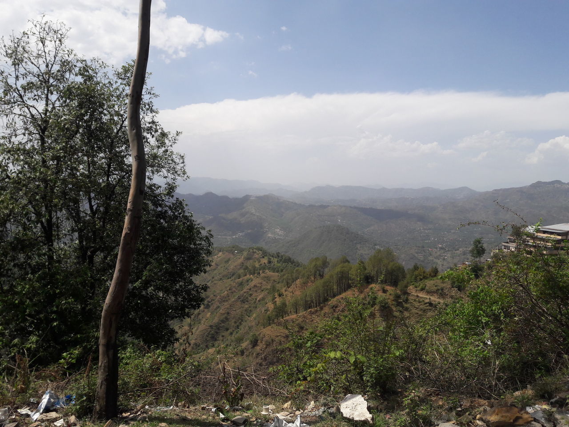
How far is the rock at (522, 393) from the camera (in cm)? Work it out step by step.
Opposite edges: (513, 394), (535, 392)
True span ≈ 27.8 cm
Apparent span = √((535 − 513)² + (394 − 392)²) = 22 px
Focal length ≈ 280 px
Depth = focal length × true span ÷ apparent span = 280 × 27.8 ÷ 22 = 353.8 cm
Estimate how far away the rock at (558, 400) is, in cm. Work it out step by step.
Opposite edges: (550, 404), (568, 391)
True span ≈ 26.0 cm
Apparent span = √((568 − 550)² + (404 − 391)²) = 22 px
Depth = focal length × true span ÷ apparent span = 280 × 26.0 ÷ 22 = 330.9 cm
